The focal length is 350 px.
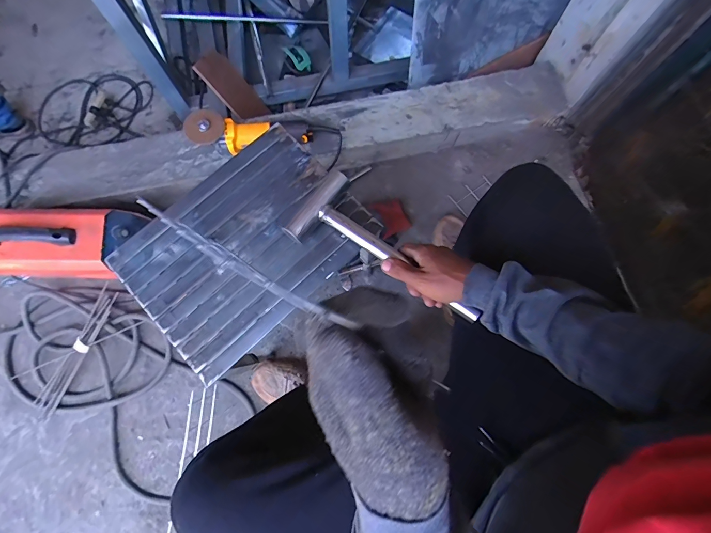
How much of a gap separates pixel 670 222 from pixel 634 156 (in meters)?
0.164

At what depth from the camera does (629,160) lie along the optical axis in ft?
2.646

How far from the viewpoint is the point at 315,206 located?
1.711 ft

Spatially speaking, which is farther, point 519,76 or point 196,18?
point 196,18

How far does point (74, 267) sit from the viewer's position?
0.755m

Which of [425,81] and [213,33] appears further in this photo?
[213,33]

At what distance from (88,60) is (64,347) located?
1.193m

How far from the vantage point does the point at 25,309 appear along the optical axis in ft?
2.884

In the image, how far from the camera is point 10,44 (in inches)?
56.89

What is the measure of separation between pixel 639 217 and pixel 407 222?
1.722ft

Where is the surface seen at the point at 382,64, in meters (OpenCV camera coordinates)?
(0.102, -0.776, 1.365)

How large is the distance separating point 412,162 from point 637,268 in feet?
1.966

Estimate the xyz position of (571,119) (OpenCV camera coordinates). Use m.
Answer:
(0.589, -0.401, 0.967)

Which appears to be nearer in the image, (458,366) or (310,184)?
(458,366)

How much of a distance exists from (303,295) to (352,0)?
1.154 m

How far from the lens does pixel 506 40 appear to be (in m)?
0.968

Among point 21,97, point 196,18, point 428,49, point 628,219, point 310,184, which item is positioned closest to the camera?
point 310,184

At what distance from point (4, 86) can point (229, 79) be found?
3.438 feet

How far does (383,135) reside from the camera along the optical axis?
922mm

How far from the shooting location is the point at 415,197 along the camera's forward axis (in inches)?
39.05

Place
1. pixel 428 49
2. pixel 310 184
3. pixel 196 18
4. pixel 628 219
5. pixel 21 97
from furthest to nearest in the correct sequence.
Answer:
pixel 21 97, pixel 196 18, pixel 428 49, pixel 628 219, pixel 310 184

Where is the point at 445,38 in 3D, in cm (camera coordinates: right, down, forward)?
(23.8, -60.2, 93.7)

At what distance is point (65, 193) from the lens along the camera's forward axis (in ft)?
2.908
